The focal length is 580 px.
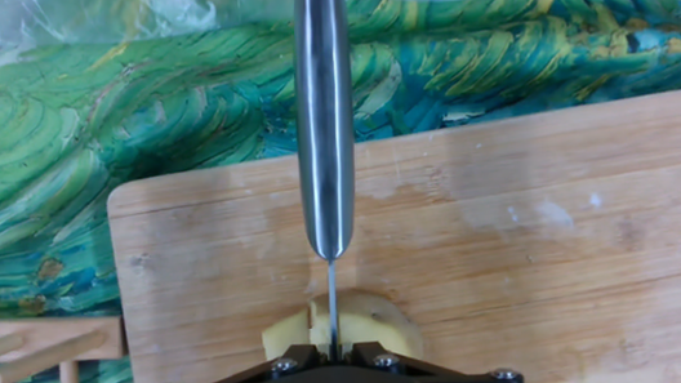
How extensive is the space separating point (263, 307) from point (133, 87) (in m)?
0.14

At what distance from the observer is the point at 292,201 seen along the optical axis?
28.0 cm

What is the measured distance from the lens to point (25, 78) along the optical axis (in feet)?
0.98

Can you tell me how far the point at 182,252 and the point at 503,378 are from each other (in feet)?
0.68

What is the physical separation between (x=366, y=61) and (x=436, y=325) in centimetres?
14.4

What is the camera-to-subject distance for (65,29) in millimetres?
300

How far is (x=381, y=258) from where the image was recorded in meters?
0.28

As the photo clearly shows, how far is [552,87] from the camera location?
28.4 cm

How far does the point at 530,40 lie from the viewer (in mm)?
274

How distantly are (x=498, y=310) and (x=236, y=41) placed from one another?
7.93 inches

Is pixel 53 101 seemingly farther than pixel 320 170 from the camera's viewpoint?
Yes

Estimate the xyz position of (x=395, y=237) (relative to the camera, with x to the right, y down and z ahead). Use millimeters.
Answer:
(30, 24, 278)

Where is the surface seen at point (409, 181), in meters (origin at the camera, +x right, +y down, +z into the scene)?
(0.038, -0.006, 0.279)

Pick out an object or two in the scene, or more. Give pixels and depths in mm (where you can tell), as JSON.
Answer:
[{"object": "knife", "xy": [325, 112], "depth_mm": 134}, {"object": "pale-yellow potato", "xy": [361, 324]}, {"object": "wooden cutting board", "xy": [568, 254], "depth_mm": 275}]

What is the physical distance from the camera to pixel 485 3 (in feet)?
0.96

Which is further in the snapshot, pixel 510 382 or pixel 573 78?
pixel 573 78

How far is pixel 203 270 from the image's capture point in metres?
0.28

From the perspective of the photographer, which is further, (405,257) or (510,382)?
(405,257)
